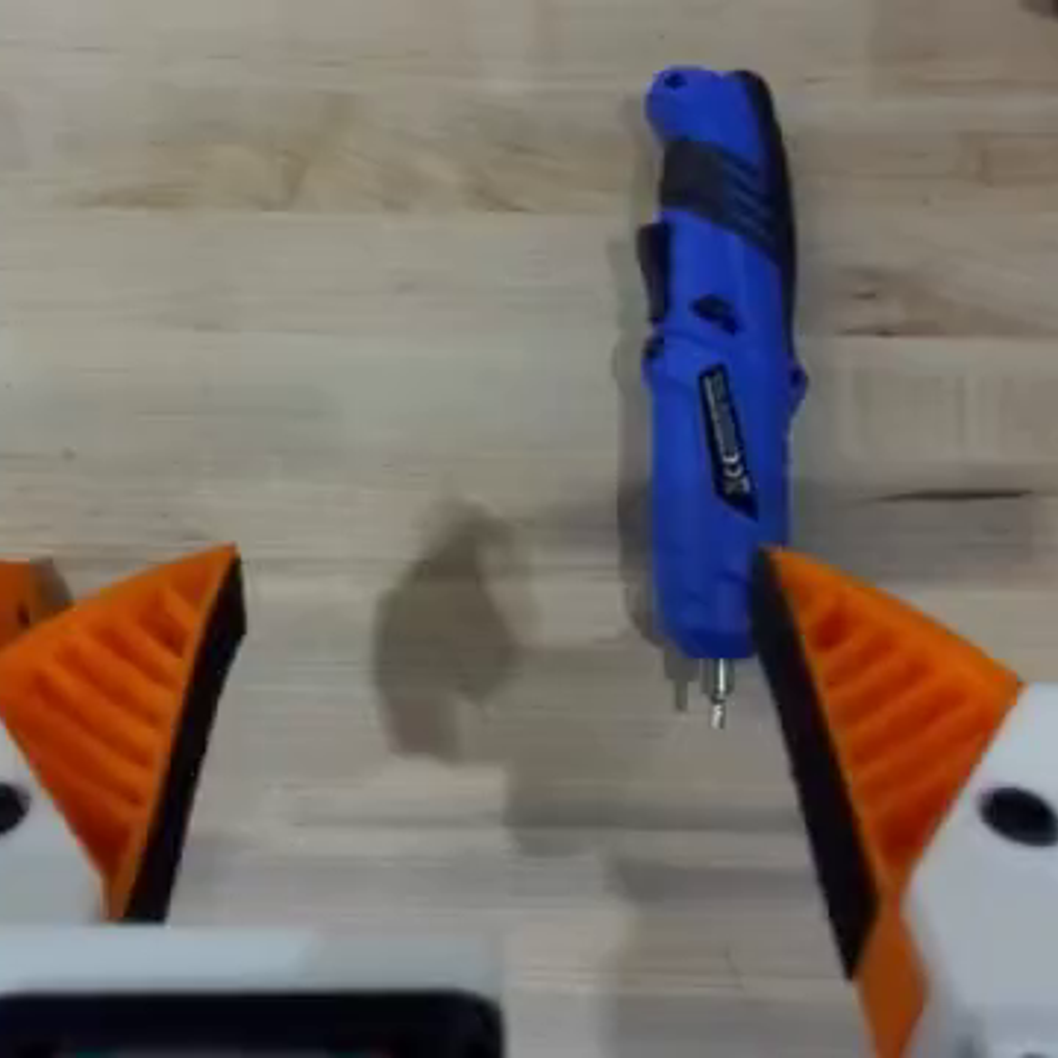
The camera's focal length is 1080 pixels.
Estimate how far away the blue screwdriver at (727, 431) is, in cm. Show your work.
Actual size ~ 20.0 cm
Opposite edges: (713, 73), (736, 660)
Size in the image = sqrt((736 - 713)**2 + (660 - 73)**2) = 587 px
Distance from the camera = focal length * actual size / size in the image = 1080 * 20.0 / 587 = 36.8 cm
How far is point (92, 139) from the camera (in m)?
0.409
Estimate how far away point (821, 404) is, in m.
0.396
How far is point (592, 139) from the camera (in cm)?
40.4
